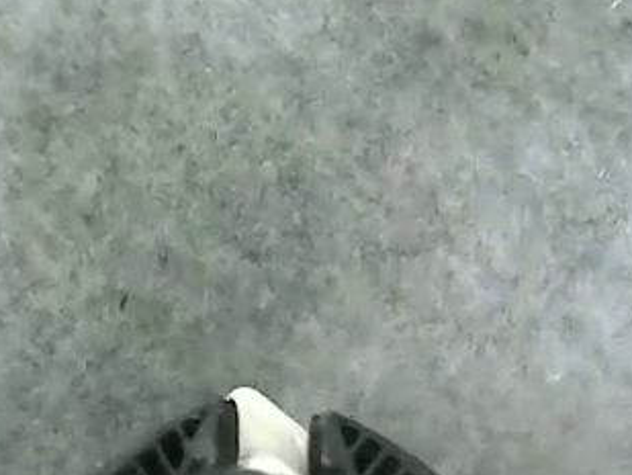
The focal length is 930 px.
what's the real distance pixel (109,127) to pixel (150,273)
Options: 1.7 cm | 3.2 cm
3.2 cm

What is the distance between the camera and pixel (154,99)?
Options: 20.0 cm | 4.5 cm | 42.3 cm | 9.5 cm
20.0 cm

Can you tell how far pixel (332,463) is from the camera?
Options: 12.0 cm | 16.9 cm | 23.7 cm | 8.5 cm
12.0 cm

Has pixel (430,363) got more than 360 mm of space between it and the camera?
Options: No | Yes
No

